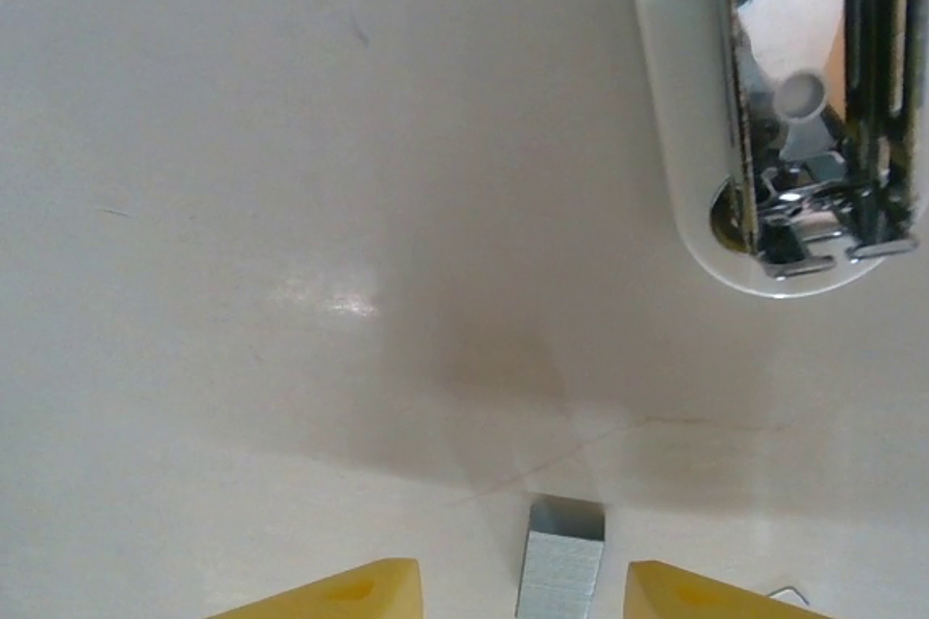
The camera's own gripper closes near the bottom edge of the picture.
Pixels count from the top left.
> What distance lies between the opened stapler near column 785, row 153 and the tips of the gripper? Use meters. Tell me briefly.
About 0.068 metres.
